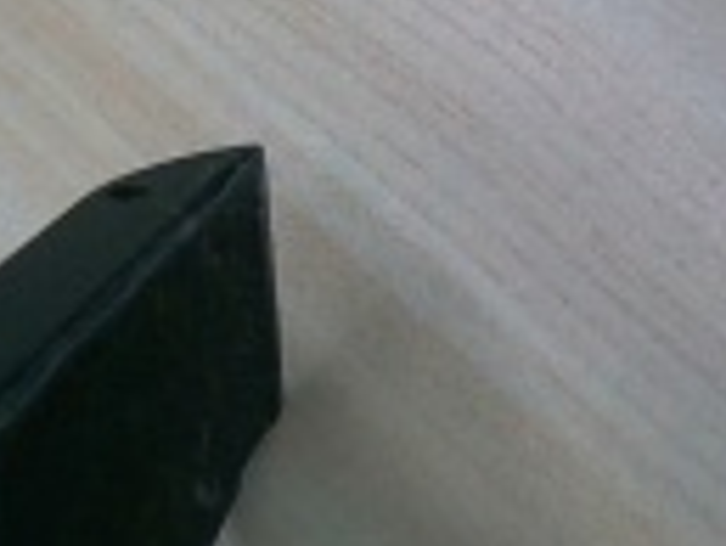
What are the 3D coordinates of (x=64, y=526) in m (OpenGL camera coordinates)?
(-0.013, -0.012, -0.065)

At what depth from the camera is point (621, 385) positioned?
3.96 inches

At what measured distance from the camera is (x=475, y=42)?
0.379 ft

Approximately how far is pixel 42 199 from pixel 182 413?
0.05 metres

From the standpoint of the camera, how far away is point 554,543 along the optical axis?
0.10 m

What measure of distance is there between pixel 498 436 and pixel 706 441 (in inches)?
0.66

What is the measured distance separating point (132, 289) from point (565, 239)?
0.05 m

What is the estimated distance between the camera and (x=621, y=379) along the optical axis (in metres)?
0.10

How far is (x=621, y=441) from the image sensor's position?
3.90 inches

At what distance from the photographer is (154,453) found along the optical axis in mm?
73

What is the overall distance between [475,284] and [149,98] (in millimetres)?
37

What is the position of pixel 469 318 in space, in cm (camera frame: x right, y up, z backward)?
(0.9, -0.4, -10.6)

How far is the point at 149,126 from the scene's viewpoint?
0.393 ft

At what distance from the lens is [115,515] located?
70mm

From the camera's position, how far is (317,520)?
0.10m

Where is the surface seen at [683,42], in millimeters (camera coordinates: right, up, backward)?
(30, 21, -111)

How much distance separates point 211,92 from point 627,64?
0.04 m
